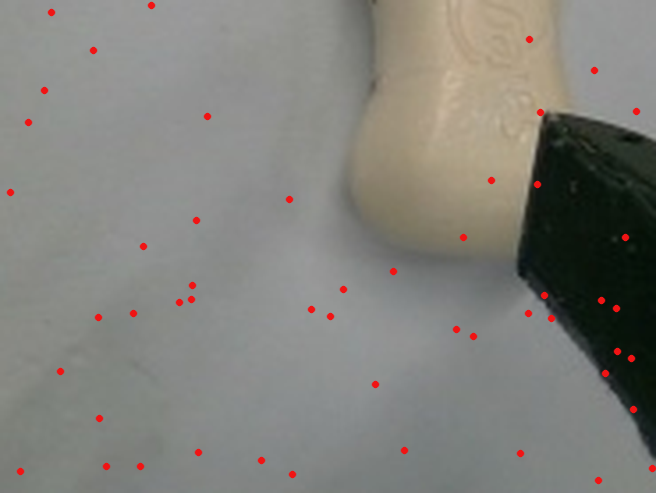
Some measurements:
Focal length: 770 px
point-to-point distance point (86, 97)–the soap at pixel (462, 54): 85 millimetres
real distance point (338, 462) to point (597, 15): 129 millimetres
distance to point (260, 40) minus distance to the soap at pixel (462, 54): 25 millimetres
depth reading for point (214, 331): 170 millimetres
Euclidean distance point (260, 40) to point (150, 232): 55 millimetres
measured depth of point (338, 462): 171 millimetres
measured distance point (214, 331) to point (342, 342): 28 millimetres
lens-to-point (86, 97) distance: 173 millimetres
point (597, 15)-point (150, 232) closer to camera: point (150, 232)
